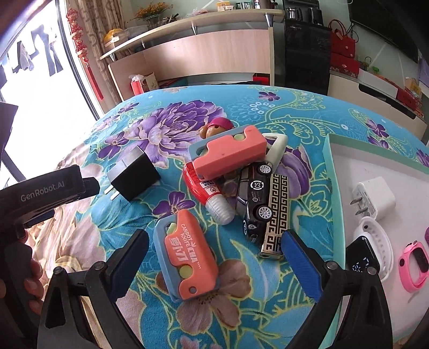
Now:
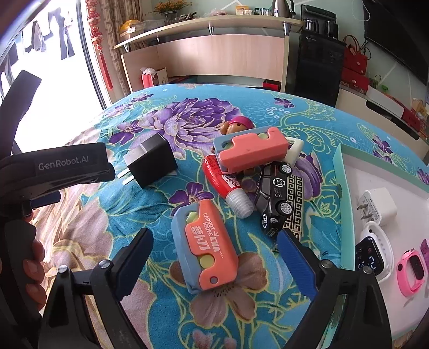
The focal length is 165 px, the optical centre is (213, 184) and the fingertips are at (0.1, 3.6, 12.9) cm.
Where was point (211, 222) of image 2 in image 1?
[188, 233]
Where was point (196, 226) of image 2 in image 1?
[174, 238]
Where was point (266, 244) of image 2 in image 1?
[250, 250]
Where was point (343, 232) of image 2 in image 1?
[334, 231]
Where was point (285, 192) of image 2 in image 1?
[266, 195]
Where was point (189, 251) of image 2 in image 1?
[169, 263]
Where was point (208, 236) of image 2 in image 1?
[186, 247]
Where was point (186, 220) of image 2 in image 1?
[167, 231]
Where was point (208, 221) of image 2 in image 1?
[186, 231]
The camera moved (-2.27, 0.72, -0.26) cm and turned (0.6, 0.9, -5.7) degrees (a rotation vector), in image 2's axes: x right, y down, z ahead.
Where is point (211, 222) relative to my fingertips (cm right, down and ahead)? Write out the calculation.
Same point in image 1: (188, 233)
Lens distortion: small
Corrected for the turn = (188, 233) rotated by (-0.6, -0.9, 5.7) degrees = (180, 232)
Disparity in x = 180 - 211 = -31 px
Pixels from centre = 180 - 213 = -33 px
Depth = (focal length · move right - pixels from centre · move ahead) / disparity = (165 · (-2.27) - (-33) · (-0.26)) / (-31) = (-374.55 - 8.58) / (-31) = -383.13 / (-31) = 12.4 cm
Right of the camera = (x - centre x) · depth / focal length = (211 - 213) · 12.4 / 165 = -0.2 cm
Down from the camera = (y - centre y) · depth / focal length = (222 - 184) · 12.4 / 165 = 2.9 cm
From the fingertips = (right, down, depth) - fingertips = (-0.2, 2.9, 12.4) - (0.1, 3.6, 12.9) = (-0.3, -0.7, -0.5) cm
Is that point where the fingertips would close? yes
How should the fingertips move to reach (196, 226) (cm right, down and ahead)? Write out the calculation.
Same point in image 1: (174, 238)
Lens distortion: small
Corrected for the turn = (174, 238) rotated by (-0.6, -0.9, 5.7) degrees = (166, 236)
Disparity in x = 166 - 196 = -30 px
Pixels from centre = 166 - 213 = -47 px
Depth = (focal length · move right - pixels from centre · move ahead) / disparity = (165 · (-2.27) - (-47) · (-0.26)) / (-30) = (-374.55 - 12.22) / (-30) = -386.77 / (-30) = 12.9 cm
Right of the camera = (x - centre x) · depth / focal length = (196 - 213) · 12.9 / 165 = -1.3 cm
Down from the camera = (y - centre y) · depth / focal length = (226 - 184) · 12.9 / 165 = 3.3 cm
From the fingertips = (right, down, depth) - fingertips = (-1.3, 3.3, 12.9) - (0.1, 3.6, 12.9) = (-1.4, -0.3, 0.0) cm
Is that point where the fingertips would close? yes
